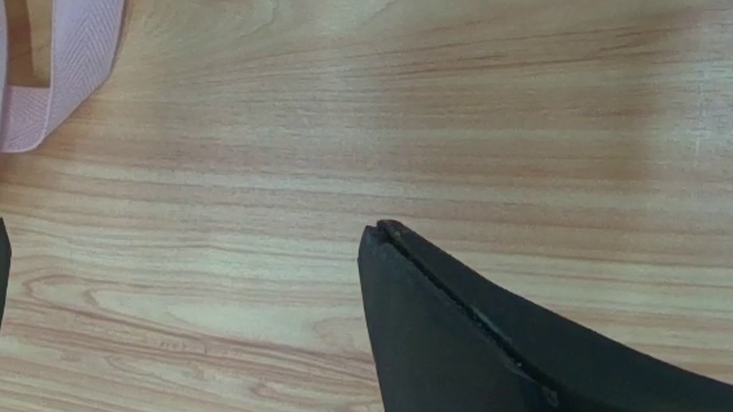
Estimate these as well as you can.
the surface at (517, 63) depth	208 mm.
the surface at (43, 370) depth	275 mm.
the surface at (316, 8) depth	216 mm.
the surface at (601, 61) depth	204 mm.
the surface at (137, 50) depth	232 mm.
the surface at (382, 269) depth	137 mm.
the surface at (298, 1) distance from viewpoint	217 mm.
